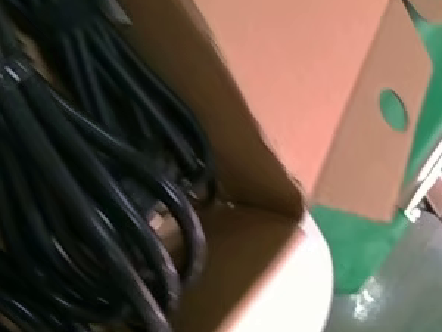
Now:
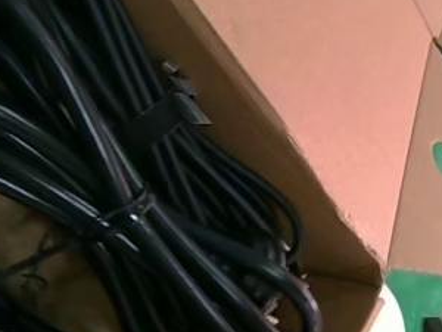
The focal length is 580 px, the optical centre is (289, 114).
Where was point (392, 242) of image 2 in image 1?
[320, 177]
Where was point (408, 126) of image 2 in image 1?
[355, 66]
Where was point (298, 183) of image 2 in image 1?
[222, 98]
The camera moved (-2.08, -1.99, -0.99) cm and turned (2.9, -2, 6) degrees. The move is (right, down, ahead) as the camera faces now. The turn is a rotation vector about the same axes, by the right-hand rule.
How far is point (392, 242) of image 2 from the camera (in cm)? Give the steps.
Same point in image 1: (320, 177)
Lens distortion: small
Without the rotation = (320, 177) rotated by (-2.9, 2, -6) degrees = (349, 202)
Shift in x = 349 − 392 = -43 px
Pixels from centre = 349 − 289 = 60 px
Depth = (focal length × move right − pixels from centre × move ahead) ÷ shift = (580 × (-2.08) − 60 × (-0.99)) ÷ (-43) = (-1206.4 − (-59.4)) ÷ (-43) = -1147 ÷ (-43) = 26.7 cm
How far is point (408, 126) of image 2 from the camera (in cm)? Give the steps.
Same point in image 1: (355, 66)
Lens distortion: small
Without the rotation = (355, 66) rotated by (-2.9, 2, -6) degrees = (371, 88)
Shift in y = 88 − 126 = -38 px
Pixels from centre = 88 − 114 = -26 px
Depth = (focal length × move down − pixels from centre × move ahead) ÷ shift = (580 × (-1.99) − (-26) × (-0.99)) ÷ (-38) = (-1154.2 − 25.74) ÷ (-38) = -1179.94 ÷ (-38) = 31.1 cm
